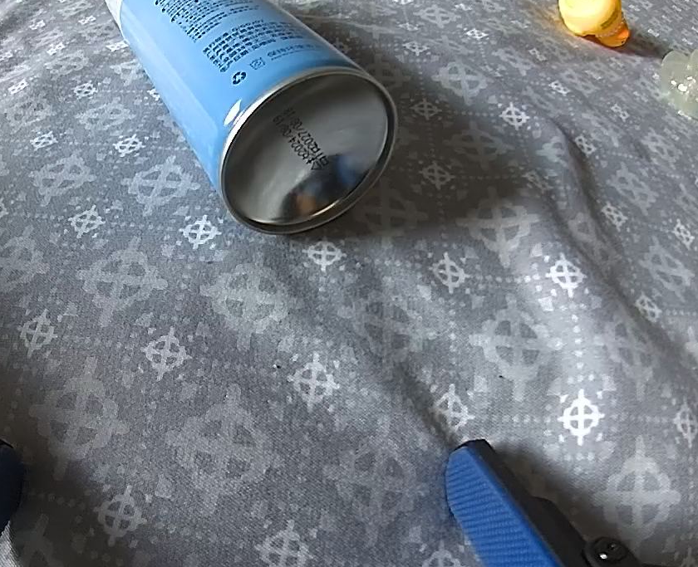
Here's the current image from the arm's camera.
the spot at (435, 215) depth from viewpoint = 6.0 inches
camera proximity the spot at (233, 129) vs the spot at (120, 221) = The spot at (233, 129)
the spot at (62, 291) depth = 4.7 inches
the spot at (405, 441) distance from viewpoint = 4.2 inches
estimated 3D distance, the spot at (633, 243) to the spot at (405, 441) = 4.6 inches
